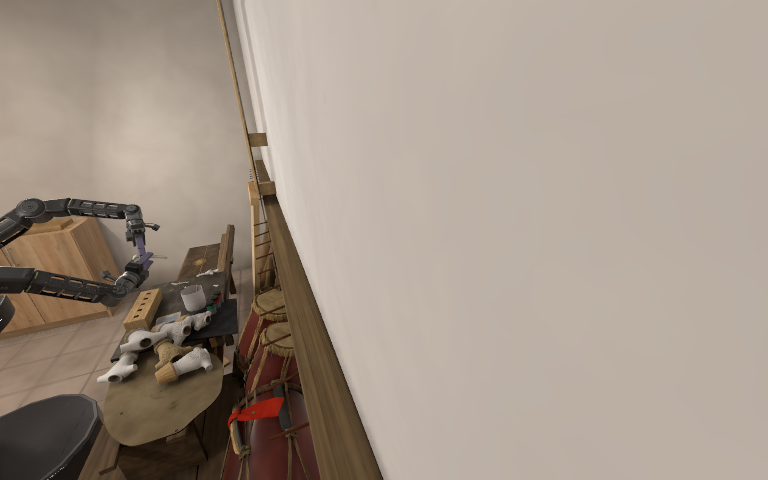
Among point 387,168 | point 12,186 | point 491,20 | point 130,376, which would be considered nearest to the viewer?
point 491,20

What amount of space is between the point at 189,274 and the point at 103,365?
2.667ft

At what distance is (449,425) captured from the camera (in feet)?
0.564

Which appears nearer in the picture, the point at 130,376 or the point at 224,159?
the point at 130,376

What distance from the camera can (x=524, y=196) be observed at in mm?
93

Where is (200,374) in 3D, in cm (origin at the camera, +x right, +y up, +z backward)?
(-66.8, -49.0, -109.5)

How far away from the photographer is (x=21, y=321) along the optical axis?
2.323 meters

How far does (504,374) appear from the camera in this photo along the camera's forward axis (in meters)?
0.118

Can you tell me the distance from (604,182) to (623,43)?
0.028 m

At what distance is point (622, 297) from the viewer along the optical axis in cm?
7.1

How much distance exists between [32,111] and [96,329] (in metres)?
1.717

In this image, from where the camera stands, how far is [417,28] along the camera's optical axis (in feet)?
0.421

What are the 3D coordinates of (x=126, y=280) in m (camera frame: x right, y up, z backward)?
(-1.018, -0.160, -1.189)

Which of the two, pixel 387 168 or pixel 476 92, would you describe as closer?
pixel 476 92

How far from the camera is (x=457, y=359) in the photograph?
0.490 feet

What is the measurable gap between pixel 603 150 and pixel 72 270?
336.0cm

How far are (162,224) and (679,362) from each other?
3502 mm

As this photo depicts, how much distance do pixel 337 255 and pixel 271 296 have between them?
0.993 meters

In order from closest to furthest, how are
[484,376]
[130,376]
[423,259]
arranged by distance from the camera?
[484,376], [423,259], [130,376]

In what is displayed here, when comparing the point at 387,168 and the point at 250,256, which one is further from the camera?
the point at 250,256

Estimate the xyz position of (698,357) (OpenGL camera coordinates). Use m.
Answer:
(0.063, -0.024, -0.060)

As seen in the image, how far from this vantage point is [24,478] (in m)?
1.204

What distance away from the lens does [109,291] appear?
44.21 inches
